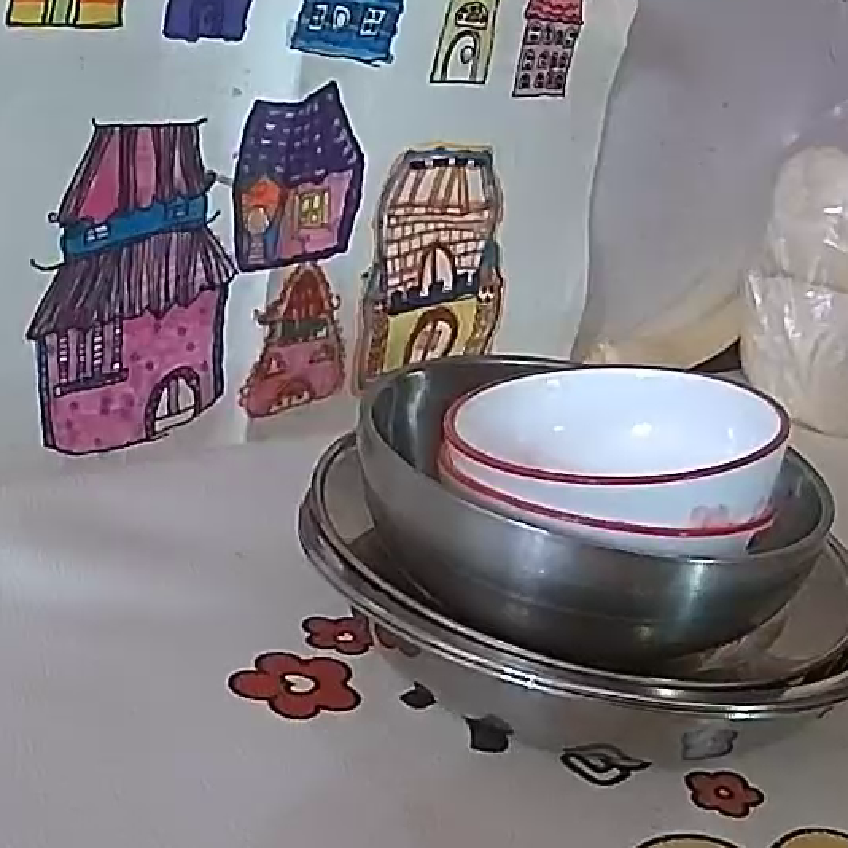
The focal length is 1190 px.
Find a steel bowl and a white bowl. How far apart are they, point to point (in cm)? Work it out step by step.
Steel bowl: at (552, 592), depth ≈ 26.5 cm
White bowl: at (649, 449), depth ≈ 28.6 cm
Offset across the image ≈ 4.6 cm
Depth offset = 28.6 - 26.5 = 2.1 cm
Distance = sqrt(offset across the image^2 + depth offset^2) = sqrt(4.6^2 + 2.1^2) = 5.1 cm
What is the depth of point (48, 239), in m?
0.359
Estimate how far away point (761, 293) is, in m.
0.562
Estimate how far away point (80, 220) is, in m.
0.364
